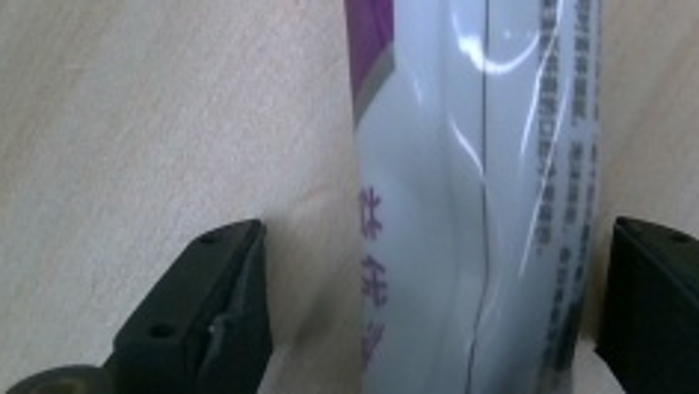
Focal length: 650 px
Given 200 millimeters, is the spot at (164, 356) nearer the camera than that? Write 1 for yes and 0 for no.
1
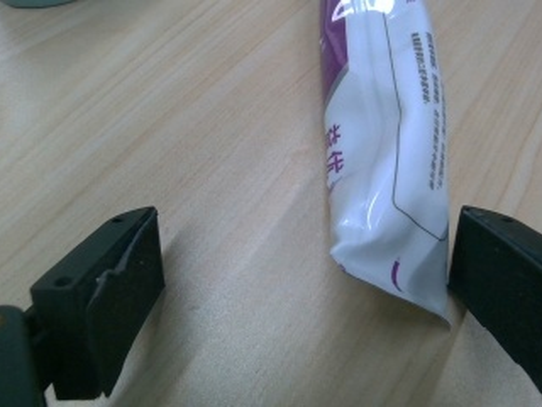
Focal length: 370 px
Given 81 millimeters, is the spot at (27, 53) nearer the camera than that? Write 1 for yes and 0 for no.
0
